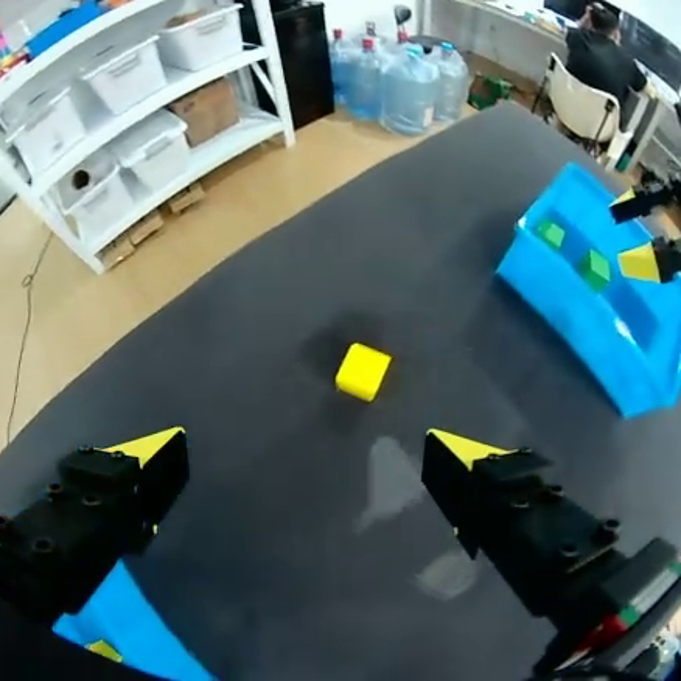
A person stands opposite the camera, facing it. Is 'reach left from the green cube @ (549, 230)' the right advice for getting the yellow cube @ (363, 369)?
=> no
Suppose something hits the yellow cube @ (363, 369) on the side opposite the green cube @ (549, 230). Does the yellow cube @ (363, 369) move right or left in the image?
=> right
